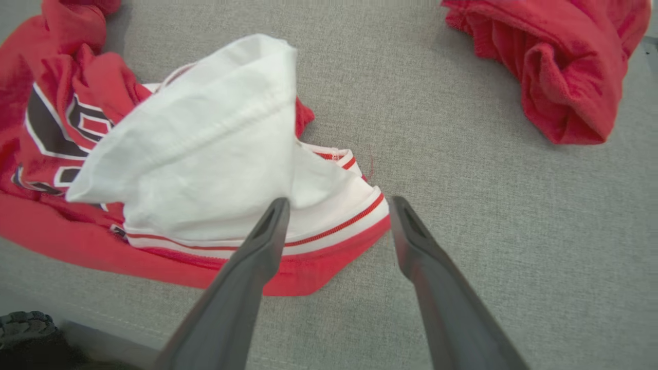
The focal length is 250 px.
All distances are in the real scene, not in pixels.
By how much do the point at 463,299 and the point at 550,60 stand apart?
0.150 meters

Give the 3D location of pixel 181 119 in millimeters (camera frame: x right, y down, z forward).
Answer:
(-54, -24, 92)

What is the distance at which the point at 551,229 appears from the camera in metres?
0.158

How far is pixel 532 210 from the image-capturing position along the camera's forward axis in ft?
0.529

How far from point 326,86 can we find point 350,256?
0.402 feet

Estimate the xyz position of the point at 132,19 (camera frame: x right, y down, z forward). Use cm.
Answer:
(-17.0, -14.4, 21.2)

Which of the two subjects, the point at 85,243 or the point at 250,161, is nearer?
the point at 250,161

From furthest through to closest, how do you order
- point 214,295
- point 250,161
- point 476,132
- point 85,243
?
point 476,132, point 85,243, point 250,161, point 214,295

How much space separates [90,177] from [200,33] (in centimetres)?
15.5

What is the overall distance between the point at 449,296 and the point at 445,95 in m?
0.162

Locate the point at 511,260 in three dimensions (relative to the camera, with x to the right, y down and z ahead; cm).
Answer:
(11.4, 4.8, 15.4)

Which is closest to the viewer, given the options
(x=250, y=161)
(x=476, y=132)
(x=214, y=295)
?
(x=214, y=295)

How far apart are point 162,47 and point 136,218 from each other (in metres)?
0.157

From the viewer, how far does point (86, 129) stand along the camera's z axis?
13.8cm

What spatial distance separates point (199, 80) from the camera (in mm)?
91

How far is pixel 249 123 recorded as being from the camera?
3.60 inches

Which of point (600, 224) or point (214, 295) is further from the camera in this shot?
point (600, 224)

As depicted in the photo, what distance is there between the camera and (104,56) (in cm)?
14.0

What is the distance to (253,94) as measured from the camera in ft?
0.292

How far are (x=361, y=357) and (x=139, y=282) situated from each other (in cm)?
15.2

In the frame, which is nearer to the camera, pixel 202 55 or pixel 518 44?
pixel 518 44

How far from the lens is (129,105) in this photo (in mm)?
130

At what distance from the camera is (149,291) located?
164mm
